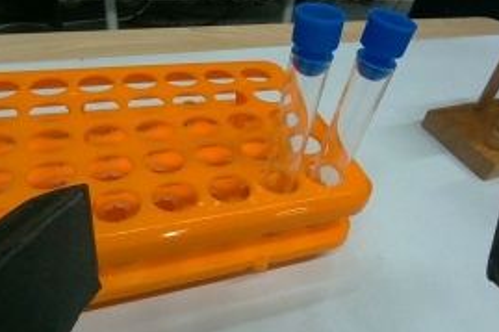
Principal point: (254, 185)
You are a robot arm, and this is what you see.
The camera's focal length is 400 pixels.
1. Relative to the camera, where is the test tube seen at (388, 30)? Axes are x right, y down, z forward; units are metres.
[0.043, -0.050, 0.128]
